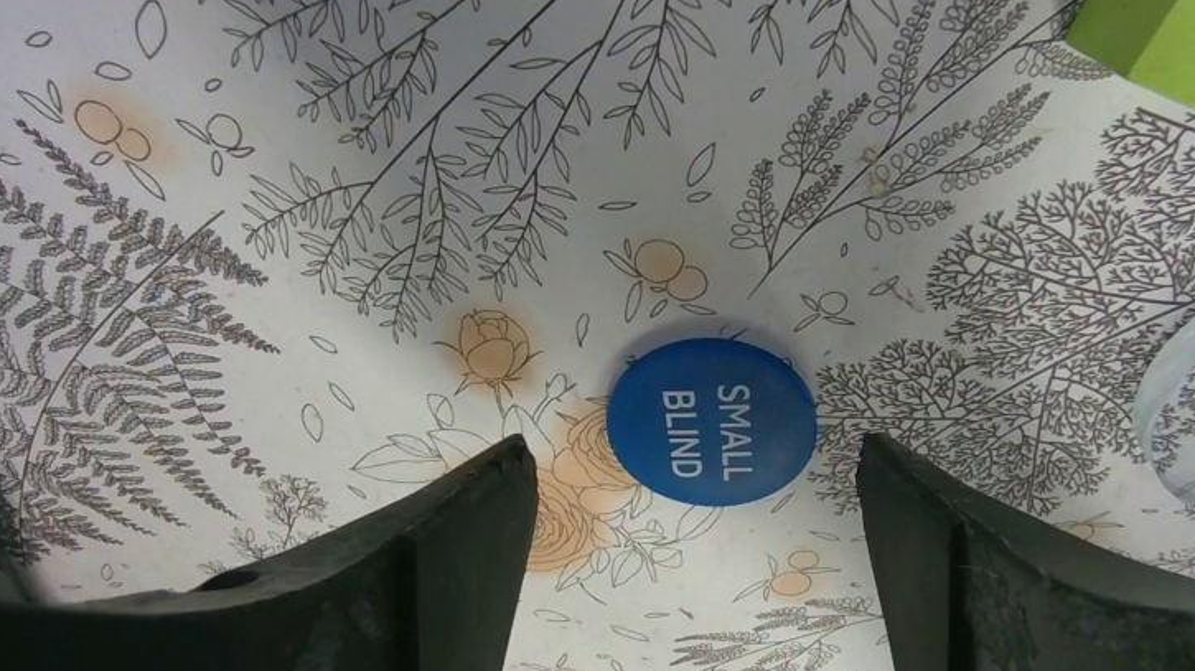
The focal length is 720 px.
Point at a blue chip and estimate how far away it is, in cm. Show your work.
Location: (711, 414)
Edge pixels: (609, 422), (815, 422)
Size in pixels = 815 - 609 = 206 px
Actual size ≈ 4.7 cm
Distance = focal length × actual size / size in pixels = 720 × 4.7 / 206 = 16.4 cm
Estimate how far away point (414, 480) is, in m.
0.19
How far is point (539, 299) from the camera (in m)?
0.15
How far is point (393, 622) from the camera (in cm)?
8.1
